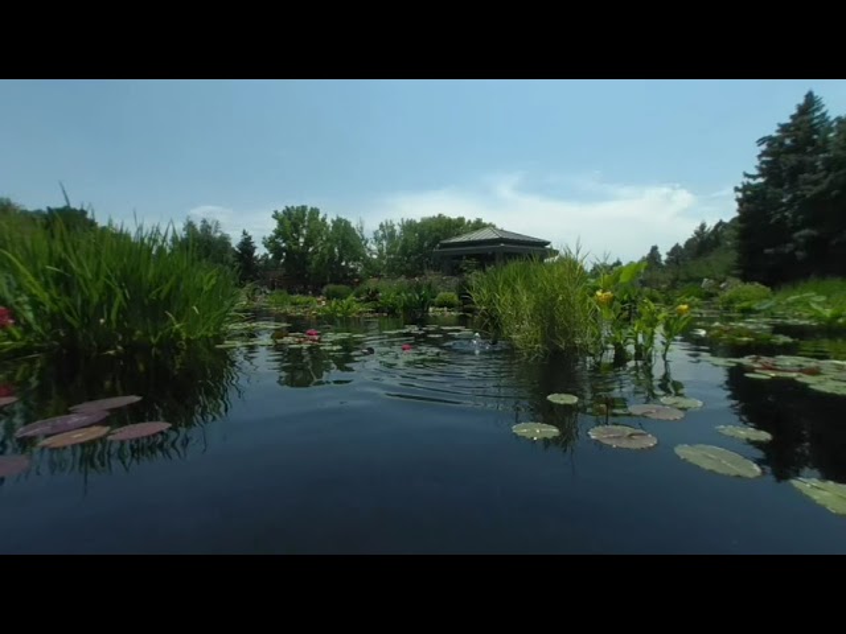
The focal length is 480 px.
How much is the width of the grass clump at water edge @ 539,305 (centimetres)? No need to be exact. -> 140cm
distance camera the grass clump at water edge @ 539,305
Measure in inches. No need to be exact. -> 191in
